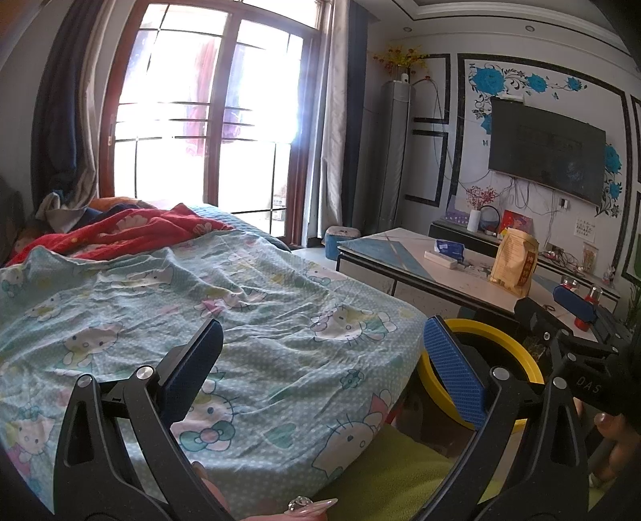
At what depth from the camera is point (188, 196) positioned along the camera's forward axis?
1615 mm

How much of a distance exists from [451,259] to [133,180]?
6.368ft

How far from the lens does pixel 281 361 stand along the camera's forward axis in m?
0.25

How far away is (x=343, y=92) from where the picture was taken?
69.65 inches

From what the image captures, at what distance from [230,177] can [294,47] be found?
139.5cm

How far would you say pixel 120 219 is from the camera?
53.6 centimetres

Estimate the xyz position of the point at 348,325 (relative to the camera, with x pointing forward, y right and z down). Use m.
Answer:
(0.338, 0.039, 0.098)

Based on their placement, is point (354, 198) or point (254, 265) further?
point (354, 198)

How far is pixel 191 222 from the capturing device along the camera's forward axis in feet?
1.95

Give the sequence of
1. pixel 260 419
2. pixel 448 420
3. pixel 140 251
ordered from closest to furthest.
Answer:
pixel 260 419
pixel 448 420
pixel 140 251

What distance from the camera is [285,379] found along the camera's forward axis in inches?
9.11

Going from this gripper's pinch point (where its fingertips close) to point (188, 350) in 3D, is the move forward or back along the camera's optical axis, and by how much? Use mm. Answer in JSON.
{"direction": "back", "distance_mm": 54}

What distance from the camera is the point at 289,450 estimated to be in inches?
6.08

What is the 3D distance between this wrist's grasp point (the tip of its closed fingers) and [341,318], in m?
0.23

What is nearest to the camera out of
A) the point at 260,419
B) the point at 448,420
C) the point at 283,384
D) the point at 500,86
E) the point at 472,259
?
the point at 260,419

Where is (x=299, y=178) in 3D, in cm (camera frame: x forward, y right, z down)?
(219.0, -19.9, -70.2)

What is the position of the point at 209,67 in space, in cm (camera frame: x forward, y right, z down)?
(130.6, -82.9, -139.9)

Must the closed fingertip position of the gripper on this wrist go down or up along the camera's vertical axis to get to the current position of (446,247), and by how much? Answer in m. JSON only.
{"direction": "up", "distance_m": 0.076}

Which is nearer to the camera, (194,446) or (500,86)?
(194,446)

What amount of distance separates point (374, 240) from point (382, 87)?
1.92 metres

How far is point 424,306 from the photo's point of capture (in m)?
0.90

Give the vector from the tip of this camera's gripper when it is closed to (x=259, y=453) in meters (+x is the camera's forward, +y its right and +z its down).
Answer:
(0.017, -0.049, 0.125)

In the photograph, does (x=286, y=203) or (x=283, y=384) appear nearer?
(x=283, y=384)

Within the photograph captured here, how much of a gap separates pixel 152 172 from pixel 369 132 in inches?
79.45

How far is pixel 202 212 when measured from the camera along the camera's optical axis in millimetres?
1257

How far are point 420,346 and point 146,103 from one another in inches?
75.53

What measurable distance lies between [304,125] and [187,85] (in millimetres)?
1104
